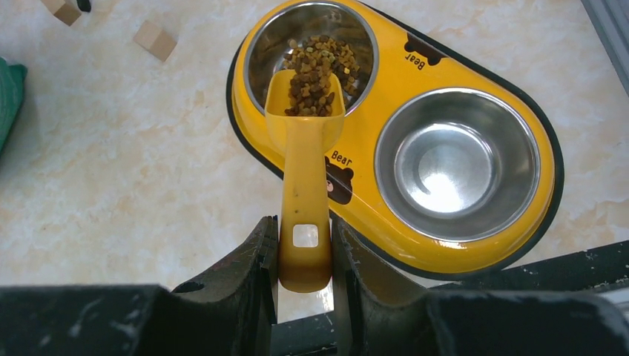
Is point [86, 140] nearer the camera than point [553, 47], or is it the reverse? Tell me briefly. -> Point [553, 47], it seems.
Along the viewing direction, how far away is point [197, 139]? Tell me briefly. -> Roughly 38.7 centimeters from the viewpoint.
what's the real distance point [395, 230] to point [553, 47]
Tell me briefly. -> It comes to 25.3 centimeters.
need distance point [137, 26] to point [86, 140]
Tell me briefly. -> ~16.7 centimeters
